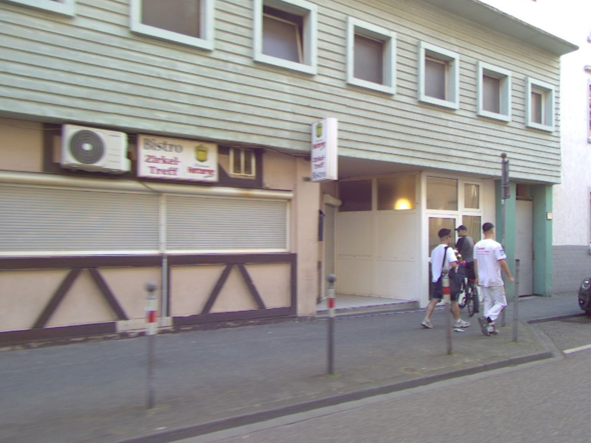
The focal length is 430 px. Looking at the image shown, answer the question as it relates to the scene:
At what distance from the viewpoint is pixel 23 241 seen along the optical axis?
19.0 ft

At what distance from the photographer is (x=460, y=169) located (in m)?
9.76

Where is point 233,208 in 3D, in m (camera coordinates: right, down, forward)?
(-1.05, -0.21, 7.33)

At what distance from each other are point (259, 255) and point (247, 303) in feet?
2.72

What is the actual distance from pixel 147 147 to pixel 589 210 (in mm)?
13213

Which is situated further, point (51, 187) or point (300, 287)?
point (300, 287)

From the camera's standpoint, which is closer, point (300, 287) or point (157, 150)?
point (157, 150)

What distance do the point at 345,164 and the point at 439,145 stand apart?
214 centimetres

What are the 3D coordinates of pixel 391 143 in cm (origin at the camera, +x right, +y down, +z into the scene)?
(192, -150, 867)

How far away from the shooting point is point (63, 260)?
19.4 ft

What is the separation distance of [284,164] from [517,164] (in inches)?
258

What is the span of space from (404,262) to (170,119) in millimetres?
5996

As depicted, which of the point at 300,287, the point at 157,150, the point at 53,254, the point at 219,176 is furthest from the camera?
the point at 300,287

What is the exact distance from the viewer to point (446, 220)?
38.6 feet

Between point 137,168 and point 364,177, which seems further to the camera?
point 364,177

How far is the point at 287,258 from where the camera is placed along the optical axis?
7750mm

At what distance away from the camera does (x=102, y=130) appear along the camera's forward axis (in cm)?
595

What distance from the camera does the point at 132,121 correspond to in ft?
20.2

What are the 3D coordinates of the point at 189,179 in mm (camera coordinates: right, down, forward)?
(-1646, -634, 6816)

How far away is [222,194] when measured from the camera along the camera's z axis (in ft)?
23.6

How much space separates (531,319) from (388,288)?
298cm

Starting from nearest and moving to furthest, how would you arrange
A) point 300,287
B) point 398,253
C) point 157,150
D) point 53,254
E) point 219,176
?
point 53,254
point 157,150
point 219,176
point 300,287
point 398,253

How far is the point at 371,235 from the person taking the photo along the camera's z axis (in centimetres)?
1037
